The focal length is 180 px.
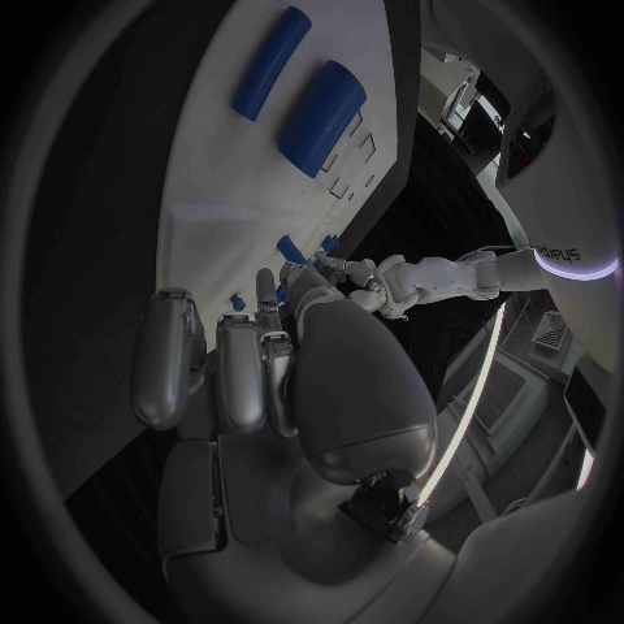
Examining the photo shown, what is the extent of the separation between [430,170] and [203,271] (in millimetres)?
1642

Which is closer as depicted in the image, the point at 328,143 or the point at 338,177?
the point at 328,143

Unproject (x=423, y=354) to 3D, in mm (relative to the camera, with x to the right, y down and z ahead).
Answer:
(971, 285, 1274)

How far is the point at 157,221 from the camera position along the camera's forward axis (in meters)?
0.071

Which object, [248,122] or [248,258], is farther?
[248,258]

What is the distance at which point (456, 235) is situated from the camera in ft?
3.527

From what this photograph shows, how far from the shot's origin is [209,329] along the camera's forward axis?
0.205 m

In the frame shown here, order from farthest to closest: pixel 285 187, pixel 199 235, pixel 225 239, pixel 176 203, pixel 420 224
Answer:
pixel 420 224 > pixel 285 187 > pixel 225 239 > pixel 199 235 > pixel 176 203

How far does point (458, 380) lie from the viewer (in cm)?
201.4

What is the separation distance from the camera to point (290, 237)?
188 mm

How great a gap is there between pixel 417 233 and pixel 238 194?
143.9cm

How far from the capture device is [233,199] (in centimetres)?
10.5

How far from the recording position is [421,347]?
4.144 ft

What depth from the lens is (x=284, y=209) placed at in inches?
6.39

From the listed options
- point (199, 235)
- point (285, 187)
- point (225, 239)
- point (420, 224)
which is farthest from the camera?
point (420, 224)

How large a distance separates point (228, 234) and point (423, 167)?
160.2 centimetres

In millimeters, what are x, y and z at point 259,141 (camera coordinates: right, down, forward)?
(-30, -84, 86)

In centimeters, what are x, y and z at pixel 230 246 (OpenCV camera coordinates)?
(-5.9, -4.0, 12.3)

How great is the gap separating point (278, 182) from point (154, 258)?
0.104m

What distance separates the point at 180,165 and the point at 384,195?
53.6cm

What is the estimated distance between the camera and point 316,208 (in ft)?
0.689

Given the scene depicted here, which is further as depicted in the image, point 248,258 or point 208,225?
point 248,258

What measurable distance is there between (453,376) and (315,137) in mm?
3109
